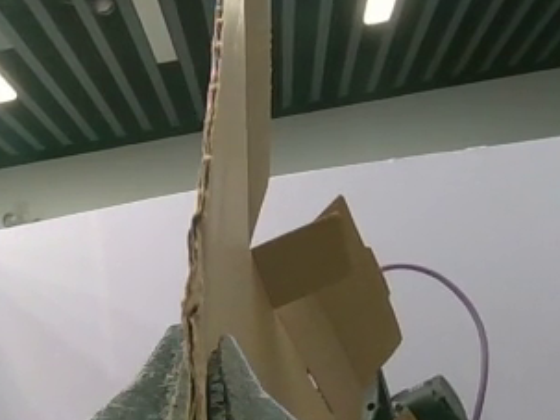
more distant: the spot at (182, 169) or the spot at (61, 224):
The spot at (182, 169).
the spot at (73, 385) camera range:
956 mm.
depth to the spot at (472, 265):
984 mm.
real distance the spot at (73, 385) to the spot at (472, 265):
560 mm.
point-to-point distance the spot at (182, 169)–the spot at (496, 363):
3236 mm.
